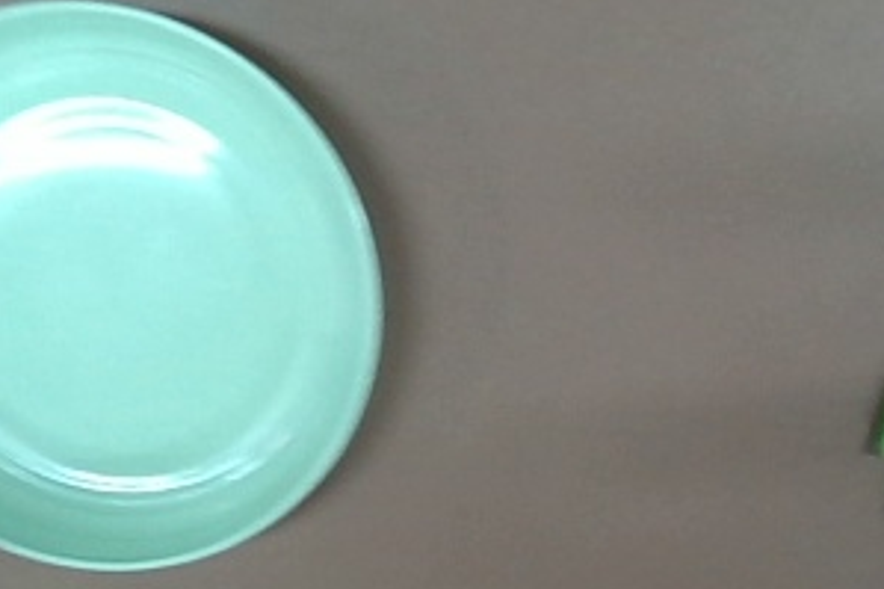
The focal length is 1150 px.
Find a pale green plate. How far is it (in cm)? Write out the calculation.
Pixel: (90, 285)
Edges: (90, 4), (90, 566)
Span in pixels = 566 - 4 = 562 px
Physical span ≈ 19.8 cm
Depth = focal length · physical span / span in pixels = 1150 · 19.8 / 562 = 40.5 cm
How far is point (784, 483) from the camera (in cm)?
44.0
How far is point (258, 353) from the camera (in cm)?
42.2
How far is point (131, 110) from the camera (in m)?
0.400
